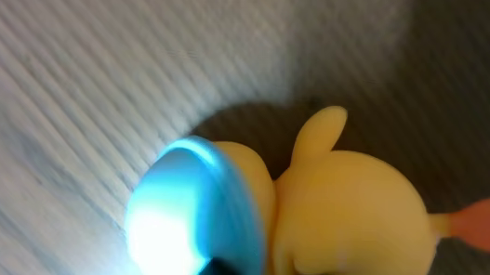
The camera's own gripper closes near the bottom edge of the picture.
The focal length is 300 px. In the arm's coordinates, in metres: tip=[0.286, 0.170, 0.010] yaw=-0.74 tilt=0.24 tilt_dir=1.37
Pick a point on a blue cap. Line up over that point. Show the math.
Blue cap: at (194, 223)
Where the gripper would land: (256, 265)
Offset right in the picture ≈ -0.016 m
Offset up in the picture ≈ 0.018 m
Picture right, in the arm's axes = (cos(yaw), sin(yaw)) = (cos(-0.74), sin(-0.74)) = (0.738, -0.674)
Picture up, in the arm's axes = (-sin(yaw), cos(yaw)) = (0.674, 0.738)
Move = offset right × picture right + offset up × picture up = -0.016 × (0.738, -0.674) + 0.018 × (0.674, 0.738) = (0.000, 0.024) m
Target = tip + move = (0.286, 0.170) + (0.000, 0.024) = (0.286, 0.194) m
Distance to move = √(0.000² + 0.024²) = 0.024 m
Lined up before moving (within 0.02 m)? 0.024 ≥ 0.02, so no
